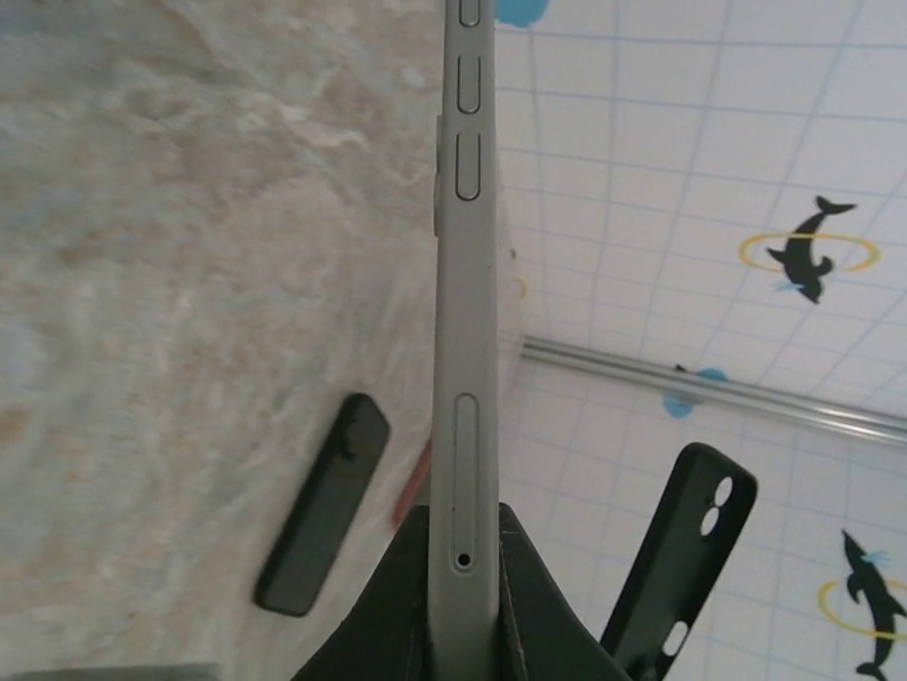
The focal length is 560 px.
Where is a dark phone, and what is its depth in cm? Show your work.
Location: (309, 539)
Edge pixels: (275, 612), (376, 404)
Size in pixels = sqrt((376 - 275)**2 + (612 - 404)**2) = 231 px
Physical size ~ 14.9 cm
Distance = focal length * physical size / size in pixels = 560 * 14.9 / 231 = 36.1 cm
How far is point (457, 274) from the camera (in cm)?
7.7
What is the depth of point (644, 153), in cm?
55.1
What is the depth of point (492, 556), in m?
0.069
